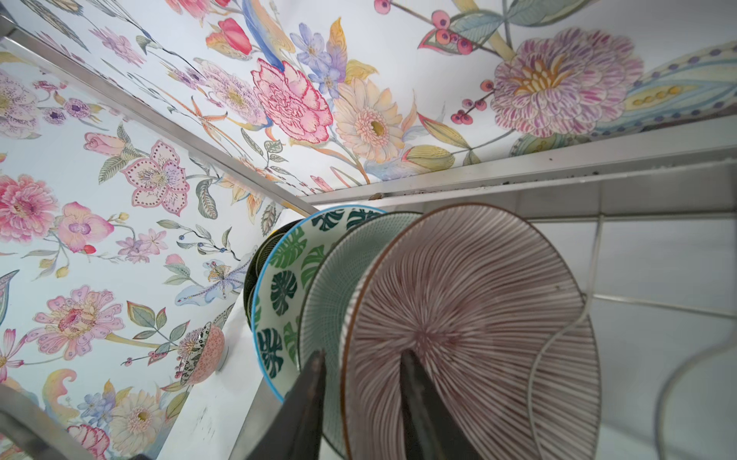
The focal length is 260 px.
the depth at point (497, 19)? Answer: 17.4cm
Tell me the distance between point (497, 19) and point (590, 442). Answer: 22.1cm
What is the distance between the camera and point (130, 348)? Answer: 64.2cm
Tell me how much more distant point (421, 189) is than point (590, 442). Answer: 24.5cm
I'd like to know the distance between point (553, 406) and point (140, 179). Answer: 84.8cm
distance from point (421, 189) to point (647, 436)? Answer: 26.8cm
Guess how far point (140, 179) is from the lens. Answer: 64.9cm
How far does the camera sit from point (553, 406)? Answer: 10.8cm
